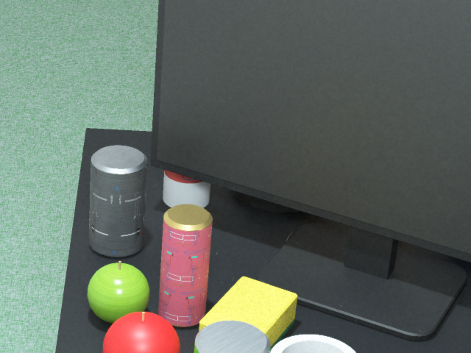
distance camera to the monitor at (332, 140)	1.6 m
closest to lens, the point at (303, 84) or the point at (157, 176)	the point at (303, 84)
nearest pick (the point at (411, 276), the point at (16, 198))	the point at (411, 276)
the can at (117, 201) z distance from camera	1.7 m
sensor-to-point at (325, 345) distance	1.6 m
the point at (411, 56) depth from viewpoint	1.6 m
